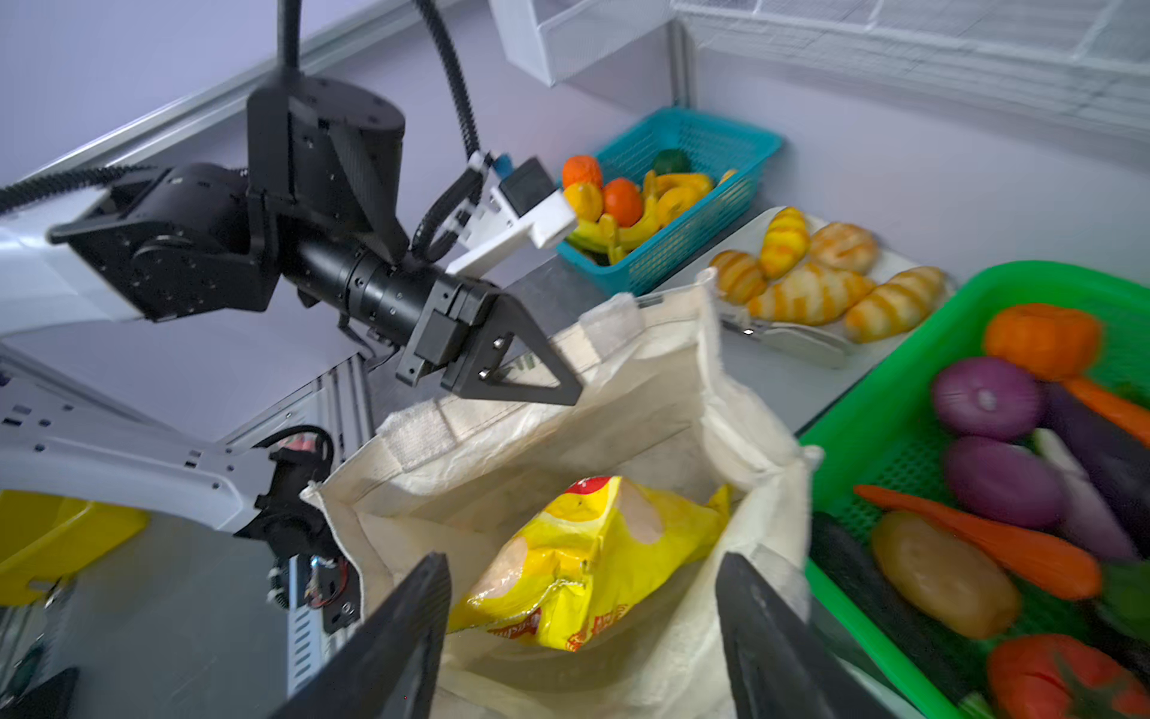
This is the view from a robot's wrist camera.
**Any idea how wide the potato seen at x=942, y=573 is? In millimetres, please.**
Looks like 59 mm.

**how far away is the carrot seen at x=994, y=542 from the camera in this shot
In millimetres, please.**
Approximately 306 mm.

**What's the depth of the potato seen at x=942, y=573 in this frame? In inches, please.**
I'd say 11.7 in.

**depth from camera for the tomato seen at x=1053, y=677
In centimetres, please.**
Close to 24.8 cm.

